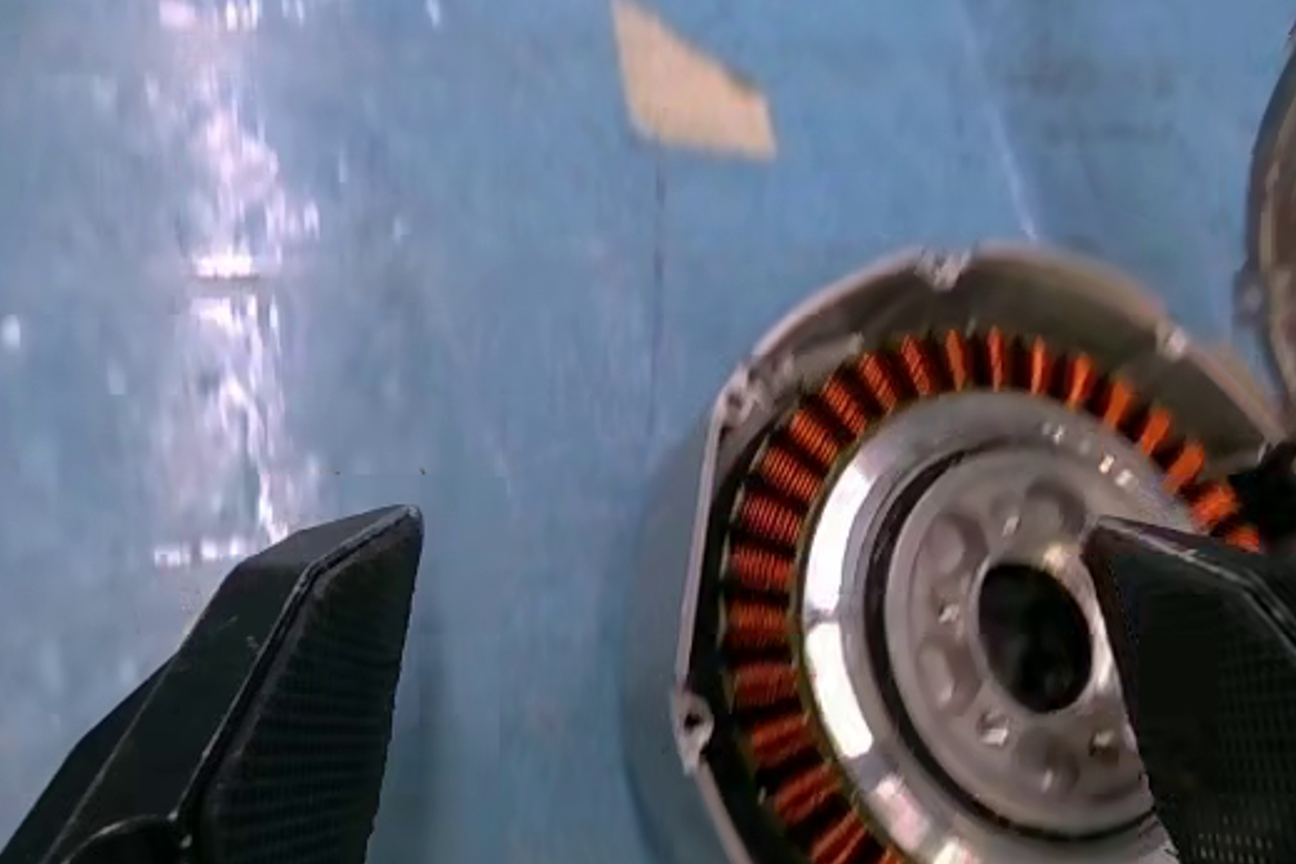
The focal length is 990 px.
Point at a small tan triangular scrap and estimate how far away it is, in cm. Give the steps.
Position in the image: (690, 98)
Edge pixels: (617, 52), (765, 158)
Size in the image = √((765 - 617)² + (158 - 52)²) = 182 px
True size ≈ 3.1 cm
Distance = focal length · true size / size in the image = 990 · 3.1 / 182 = 16.9 cm
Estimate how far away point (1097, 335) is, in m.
0.148
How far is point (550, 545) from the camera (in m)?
0.133
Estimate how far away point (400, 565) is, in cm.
9.5
